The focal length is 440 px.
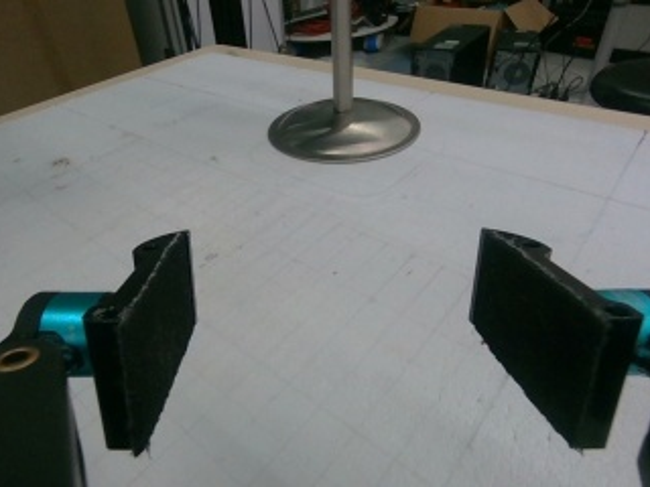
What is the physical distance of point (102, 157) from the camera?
0.415 metres

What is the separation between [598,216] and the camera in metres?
0.309

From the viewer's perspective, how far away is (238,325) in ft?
0.789

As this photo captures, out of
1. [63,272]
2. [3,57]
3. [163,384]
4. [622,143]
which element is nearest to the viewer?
[163,384]

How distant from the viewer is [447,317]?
24.2 centimetres

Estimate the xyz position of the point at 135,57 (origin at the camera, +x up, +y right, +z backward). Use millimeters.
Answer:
(791, -808, -1807)

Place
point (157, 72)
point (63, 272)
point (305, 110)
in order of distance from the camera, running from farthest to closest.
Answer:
point (157, 72)
point (305, 110)
point (63, 272)

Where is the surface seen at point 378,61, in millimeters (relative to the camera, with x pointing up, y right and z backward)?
(1129, 328, -2771)

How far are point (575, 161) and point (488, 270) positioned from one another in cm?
32.7

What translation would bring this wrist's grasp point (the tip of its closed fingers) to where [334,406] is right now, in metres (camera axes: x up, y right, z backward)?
(-0.068, 0.005, -0.089)

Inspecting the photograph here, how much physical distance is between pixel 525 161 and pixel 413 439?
0.267 metres

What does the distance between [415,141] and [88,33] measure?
172.8cm

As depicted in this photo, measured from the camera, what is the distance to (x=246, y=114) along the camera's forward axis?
482mm

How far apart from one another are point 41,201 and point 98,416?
9.28 inches

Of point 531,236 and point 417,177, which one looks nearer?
point 531,236

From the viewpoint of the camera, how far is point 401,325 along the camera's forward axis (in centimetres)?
23.8

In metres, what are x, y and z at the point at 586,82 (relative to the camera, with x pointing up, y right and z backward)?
(0.678, 1.088, -1.936)

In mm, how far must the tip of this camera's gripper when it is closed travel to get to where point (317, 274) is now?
159

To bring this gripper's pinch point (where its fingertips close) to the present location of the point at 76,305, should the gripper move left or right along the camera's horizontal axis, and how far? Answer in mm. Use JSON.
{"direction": "left", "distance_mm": 43}

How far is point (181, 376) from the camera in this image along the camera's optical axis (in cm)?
21.5

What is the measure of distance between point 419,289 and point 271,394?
10.5cm

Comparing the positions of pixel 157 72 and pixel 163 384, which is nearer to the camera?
pixel 163 384

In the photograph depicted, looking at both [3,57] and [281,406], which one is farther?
[3,57]

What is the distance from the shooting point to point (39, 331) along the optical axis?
2.75 inches

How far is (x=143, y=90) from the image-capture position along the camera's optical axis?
570mm

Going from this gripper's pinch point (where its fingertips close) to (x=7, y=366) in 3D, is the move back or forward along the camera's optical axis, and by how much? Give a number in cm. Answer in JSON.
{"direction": "back", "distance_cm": 5.5}

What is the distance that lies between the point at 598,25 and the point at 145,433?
108.66 inches
